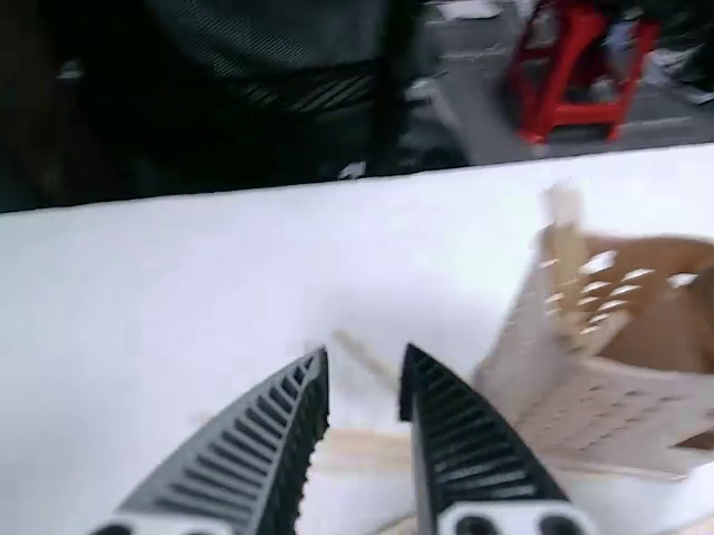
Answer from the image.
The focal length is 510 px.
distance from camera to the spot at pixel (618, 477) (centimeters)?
approximately 31.6 centimeters
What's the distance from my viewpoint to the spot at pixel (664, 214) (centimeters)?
approximately 42.2 centimeters
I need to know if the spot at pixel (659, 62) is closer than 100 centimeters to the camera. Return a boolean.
false
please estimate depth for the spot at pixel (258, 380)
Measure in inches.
approximately 12.9 inches
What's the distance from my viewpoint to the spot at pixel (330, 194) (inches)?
approximately 15.8 inches
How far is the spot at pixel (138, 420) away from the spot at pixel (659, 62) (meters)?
approximately 1.847 meters
